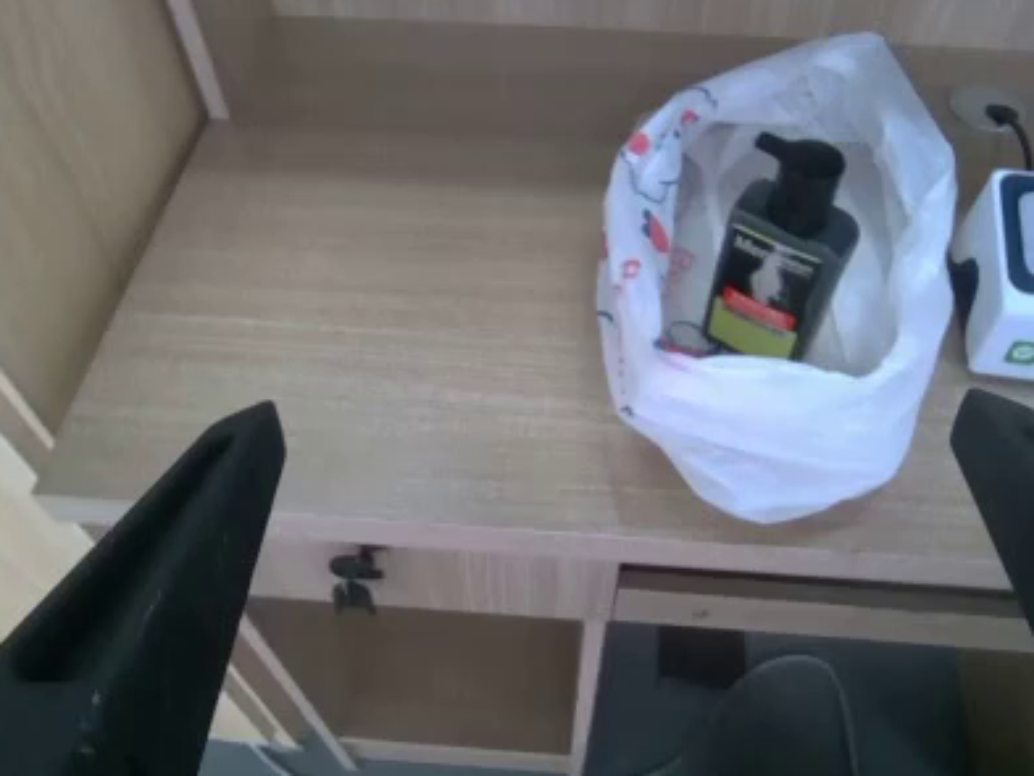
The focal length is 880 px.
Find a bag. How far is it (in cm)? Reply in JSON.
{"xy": [782, 435], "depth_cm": 40.9}
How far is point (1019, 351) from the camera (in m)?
0.49
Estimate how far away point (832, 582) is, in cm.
52.0
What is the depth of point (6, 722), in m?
0.08
